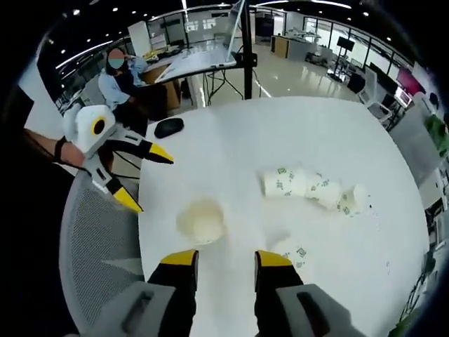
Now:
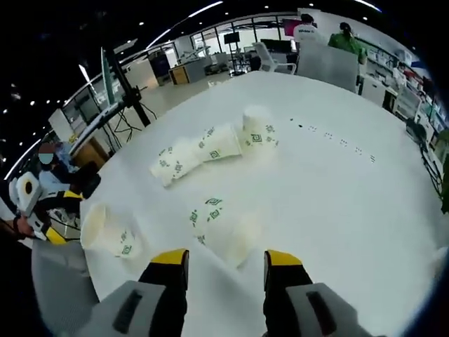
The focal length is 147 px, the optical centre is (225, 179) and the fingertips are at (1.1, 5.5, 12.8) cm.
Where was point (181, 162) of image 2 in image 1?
[292, 192]
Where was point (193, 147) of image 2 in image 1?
[308, 186]
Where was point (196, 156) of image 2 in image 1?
[304, 193]
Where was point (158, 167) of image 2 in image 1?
[273, 184]
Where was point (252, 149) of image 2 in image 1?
[337, 211]
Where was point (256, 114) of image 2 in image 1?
[359, 198]
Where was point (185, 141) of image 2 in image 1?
[305, 178]
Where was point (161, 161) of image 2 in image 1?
[278, 181]
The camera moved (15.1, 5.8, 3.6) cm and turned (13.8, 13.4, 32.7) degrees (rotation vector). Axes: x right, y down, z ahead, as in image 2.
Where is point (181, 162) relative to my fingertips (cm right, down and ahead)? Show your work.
Match in image 1: (292, 192)
Lens distortion: too large to triangulate
Depth by eye ≈ 23.7 cm
Right of the camera ≈ -7.4 cm
Down from the camera ≈ -2.9 cm
From the fingertips = (right, down, depth) - fingertips = (-7.4, -2.9, 23.7) - (1.1, 5.5, 12.8) = (-8.5, -8.4, 10.9) cm
Between the fingers? no
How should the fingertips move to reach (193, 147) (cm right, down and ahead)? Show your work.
Match in image 1: (308, 186)
Lens distortion: too large to triangulate
Depth by eye ≈ 23.7 cm
Right of the camera ≈ -5.4 cm
Down from the camera ≈ -5.4 cm
From the fingertips = (right, down, depth) - fingertips = (-5.4, -5.4, 23.7) - (1.1, 5.5, 12.8) = (-6.5, -10.9, 10.9) cm
Between the fingers? no
